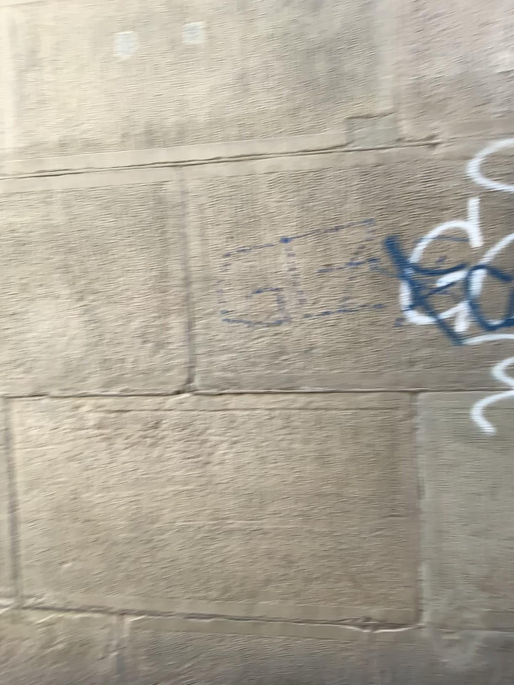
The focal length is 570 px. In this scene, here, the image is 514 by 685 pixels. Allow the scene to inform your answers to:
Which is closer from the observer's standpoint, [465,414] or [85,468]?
[465,414]

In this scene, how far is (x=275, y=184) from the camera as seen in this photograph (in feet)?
7.10

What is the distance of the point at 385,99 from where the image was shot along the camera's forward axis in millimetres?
2080

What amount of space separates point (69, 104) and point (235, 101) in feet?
2.22

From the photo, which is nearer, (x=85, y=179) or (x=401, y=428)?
(x=401, y=428)

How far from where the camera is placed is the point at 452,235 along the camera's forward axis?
2062 millimetres

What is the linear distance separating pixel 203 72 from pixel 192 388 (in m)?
1.22

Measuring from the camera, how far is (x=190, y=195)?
87.4 inches

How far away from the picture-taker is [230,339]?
223 centimetres

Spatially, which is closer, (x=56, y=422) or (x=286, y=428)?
(x=286, y=428)

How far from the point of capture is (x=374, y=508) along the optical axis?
2.17m

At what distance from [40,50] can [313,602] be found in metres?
2.44

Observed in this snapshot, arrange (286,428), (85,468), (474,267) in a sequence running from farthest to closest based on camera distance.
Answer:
(85,468) → (286,428) → (474,267)

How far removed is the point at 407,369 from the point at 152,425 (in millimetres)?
1023

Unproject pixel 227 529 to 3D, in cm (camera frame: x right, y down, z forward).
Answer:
(-12, 75, 227)

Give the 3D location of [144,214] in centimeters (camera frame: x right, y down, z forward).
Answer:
(-45, -50, 225)

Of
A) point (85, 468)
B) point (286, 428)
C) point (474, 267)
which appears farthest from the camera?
point (85, 468)

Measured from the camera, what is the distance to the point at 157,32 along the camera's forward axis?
2205 millimetres

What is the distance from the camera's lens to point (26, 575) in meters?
2.44

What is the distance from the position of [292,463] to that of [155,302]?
0.83 m

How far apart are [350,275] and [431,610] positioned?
1.29m

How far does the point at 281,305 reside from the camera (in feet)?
7.18

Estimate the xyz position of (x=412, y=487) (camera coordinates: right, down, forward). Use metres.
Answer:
(0.58, 0.55, 2.14)
